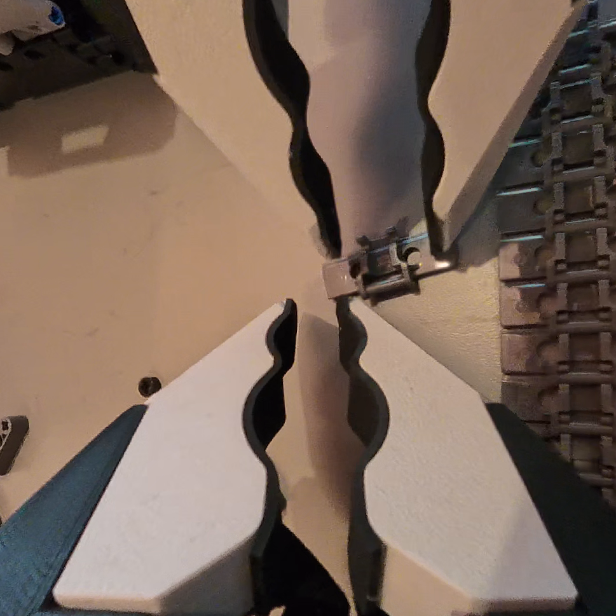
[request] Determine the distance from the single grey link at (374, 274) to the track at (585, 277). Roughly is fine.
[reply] It's about 6 centimeters.
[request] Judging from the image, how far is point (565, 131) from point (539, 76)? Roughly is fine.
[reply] 4 centimeters
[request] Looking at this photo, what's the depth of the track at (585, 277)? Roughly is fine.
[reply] Roughly 12 centimeters.
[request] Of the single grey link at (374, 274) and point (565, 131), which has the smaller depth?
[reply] Looks like point (565, 131).
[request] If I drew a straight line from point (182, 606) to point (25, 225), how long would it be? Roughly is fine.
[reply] My estimate is 21 centimeters.
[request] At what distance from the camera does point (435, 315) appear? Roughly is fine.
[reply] 14 centimeters, roughly.
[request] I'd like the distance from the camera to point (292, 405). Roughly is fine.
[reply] Roughly 16 centimeters.
